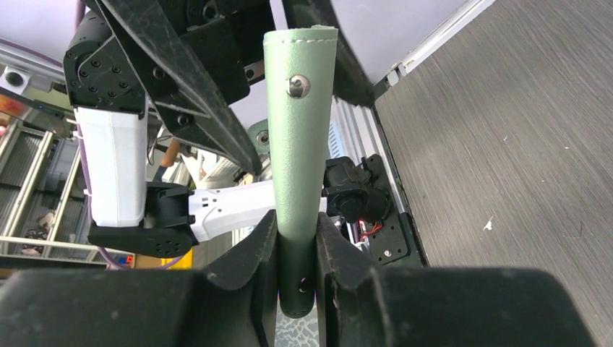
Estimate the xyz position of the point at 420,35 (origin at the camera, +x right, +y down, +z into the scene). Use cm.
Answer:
(24.0, -28.9, 63.3)

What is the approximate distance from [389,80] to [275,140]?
2.001 feet

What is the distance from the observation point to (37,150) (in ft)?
11.17

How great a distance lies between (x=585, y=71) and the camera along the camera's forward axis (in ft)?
1.22

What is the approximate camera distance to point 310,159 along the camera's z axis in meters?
0.10

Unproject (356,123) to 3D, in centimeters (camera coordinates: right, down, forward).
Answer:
(11.5, -11.5, 66.7)

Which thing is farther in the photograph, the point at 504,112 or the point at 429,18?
the point at 429,18

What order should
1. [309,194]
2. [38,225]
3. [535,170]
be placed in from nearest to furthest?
[309,194], [535,170], [38,225]

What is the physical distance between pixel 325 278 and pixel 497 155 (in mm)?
448

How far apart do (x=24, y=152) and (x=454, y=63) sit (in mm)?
4306

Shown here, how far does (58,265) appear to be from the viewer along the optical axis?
3.12 m

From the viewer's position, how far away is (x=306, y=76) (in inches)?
3.49

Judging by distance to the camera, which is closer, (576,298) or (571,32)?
(576,298)

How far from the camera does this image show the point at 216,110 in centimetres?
14.3

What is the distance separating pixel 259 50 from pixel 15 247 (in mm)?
3803

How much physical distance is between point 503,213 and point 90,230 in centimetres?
51.7

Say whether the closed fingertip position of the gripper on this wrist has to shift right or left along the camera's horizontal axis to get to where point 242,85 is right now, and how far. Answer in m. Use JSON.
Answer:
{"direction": "left", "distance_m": 0.037}

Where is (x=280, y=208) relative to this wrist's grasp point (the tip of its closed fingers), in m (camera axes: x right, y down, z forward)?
(-0.005, -0.007, -0.040)

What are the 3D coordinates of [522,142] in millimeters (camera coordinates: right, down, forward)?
(288, -45, 406)

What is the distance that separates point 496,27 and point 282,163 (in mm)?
530

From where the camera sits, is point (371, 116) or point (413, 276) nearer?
point (413, 276)

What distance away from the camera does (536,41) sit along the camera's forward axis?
423mm

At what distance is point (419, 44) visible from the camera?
629mm

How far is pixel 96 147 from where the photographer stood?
304 millimetres

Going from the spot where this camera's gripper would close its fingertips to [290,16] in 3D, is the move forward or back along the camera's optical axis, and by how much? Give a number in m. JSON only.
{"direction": "forward", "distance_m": 0.033}

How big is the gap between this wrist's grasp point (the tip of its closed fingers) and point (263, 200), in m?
0.31

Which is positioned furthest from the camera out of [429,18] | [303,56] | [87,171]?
[429,18]
